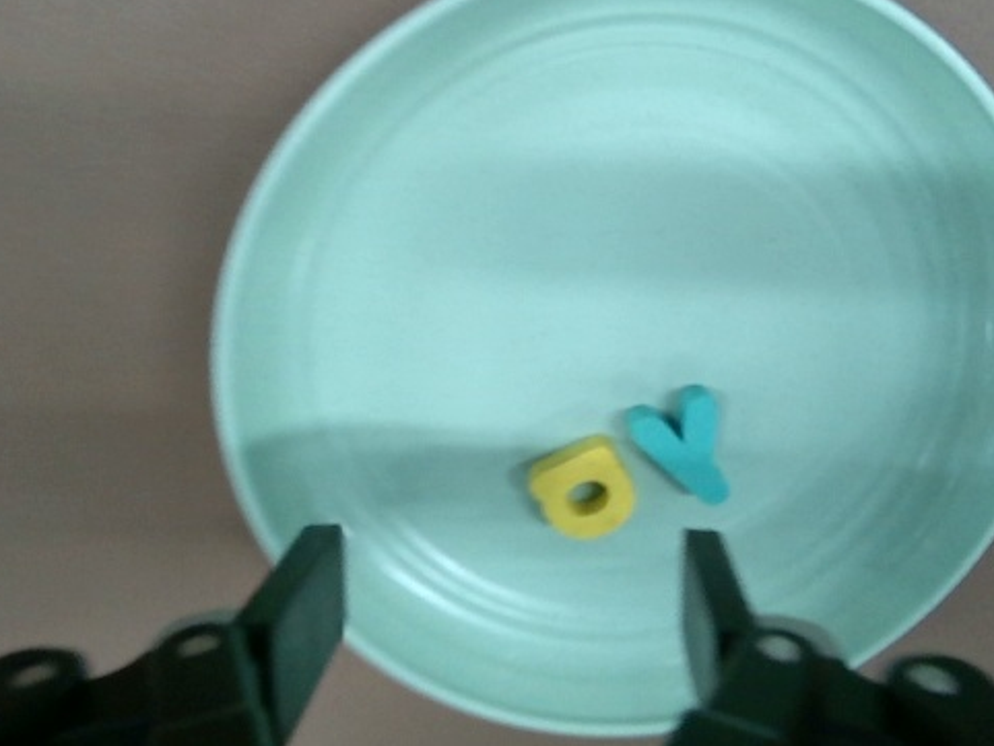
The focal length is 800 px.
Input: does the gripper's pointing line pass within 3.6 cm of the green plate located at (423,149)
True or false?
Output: False.
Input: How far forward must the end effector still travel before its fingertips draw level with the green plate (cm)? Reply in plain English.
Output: 3.0 cm from the fingertips.
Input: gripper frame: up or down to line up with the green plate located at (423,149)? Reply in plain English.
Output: It's up.
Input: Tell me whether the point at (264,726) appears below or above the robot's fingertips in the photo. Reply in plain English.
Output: The point at (264,726) appears below the robot's fingertips in the photo.
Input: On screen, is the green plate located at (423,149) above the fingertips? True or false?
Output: True.
